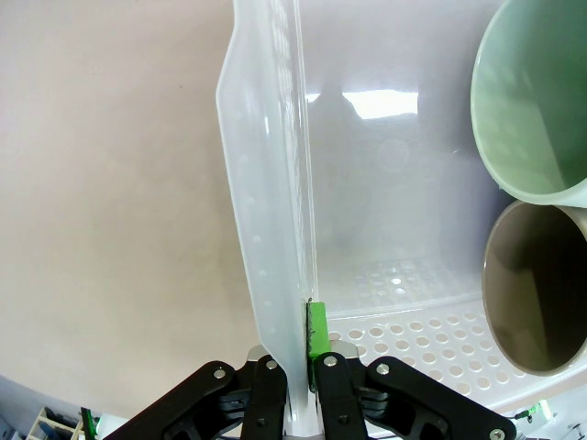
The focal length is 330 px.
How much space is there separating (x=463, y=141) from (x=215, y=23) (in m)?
0.134

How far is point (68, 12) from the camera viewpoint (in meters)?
0.121

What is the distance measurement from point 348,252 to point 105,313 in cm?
17.9

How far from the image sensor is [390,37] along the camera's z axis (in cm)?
13.0

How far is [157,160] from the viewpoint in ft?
0.527

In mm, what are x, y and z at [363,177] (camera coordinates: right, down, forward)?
(35, -24, 163)

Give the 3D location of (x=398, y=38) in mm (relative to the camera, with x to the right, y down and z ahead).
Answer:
(48, -85, 130)

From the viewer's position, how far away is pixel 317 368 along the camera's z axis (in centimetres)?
9.6

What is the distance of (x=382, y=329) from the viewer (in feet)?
0.646

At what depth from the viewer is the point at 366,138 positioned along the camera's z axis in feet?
0.504

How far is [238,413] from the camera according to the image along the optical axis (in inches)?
3.73

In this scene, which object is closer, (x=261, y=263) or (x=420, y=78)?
(x=261, y=263)

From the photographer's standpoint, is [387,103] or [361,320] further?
[361,320]

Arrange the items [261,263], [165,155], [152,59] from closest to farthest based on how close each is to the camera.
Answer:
[261,263]
[152,59]
[165,155]

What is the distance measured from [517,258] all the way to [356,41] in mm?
156

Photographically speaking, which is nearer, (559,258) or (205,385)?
(205,385)

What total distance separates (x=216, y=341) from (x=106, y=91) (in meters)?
0.173

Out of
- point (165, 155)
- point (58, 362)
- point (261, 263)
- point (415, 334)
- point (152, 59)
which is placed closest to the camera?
point (261, 263)

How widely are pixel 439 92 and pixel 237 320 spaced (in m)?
0.179

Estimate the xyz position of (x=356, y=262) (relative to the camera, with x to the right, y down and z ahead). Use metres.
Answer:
(0.036, 0.022, 0.187)

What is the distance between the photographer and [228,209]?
0.173 m

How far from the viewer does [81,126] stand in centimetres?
15.1

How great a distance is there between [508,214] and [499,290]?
0.047 m
